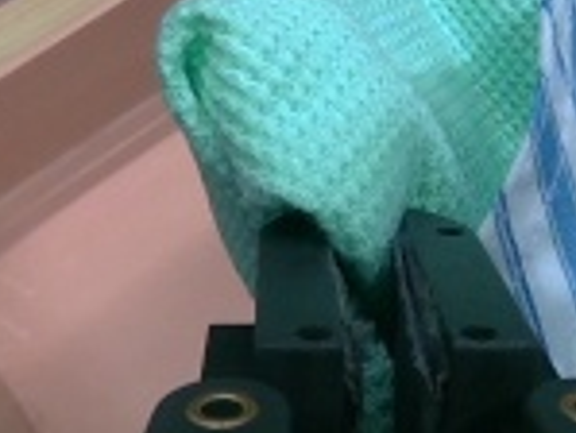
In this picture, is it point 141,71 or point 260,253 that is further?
point 141,71

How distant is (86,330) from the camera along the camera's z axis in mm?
301

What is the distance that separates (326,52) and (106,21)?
229 mm

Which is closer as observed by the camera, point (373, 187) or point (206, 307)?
point (373, 187)

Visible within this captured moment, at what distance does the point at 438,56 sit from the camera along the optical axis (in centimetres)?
13.1

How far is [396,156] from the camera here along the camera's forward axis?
108mm

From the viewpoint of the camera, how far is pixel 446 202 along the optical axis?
0.120 meters

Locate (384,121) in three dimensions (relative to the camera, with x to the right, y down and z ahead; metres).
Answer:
(0.012, -0.012, 0.107)

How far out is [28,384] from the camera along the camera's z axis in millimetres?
292

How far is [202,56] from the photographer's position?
0.104 meters

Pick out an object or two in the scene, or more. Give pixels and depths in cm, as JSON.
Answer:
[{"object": "green waffle-weave cloth", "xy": [392, 63], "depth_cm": 11.7}]

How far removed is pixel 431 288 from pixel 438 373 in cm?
1.2

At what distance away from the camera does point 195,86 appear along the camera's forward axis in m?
0.106

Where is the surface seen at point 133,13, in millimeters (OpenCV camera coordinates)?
(-58, -75, 323)

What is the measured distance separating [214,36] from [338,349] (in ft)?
0.141

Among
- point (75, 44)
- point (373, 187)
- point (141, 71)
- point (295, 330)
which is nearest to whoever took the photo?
point (295, 330)

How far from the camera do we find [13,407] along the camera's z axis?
280mm
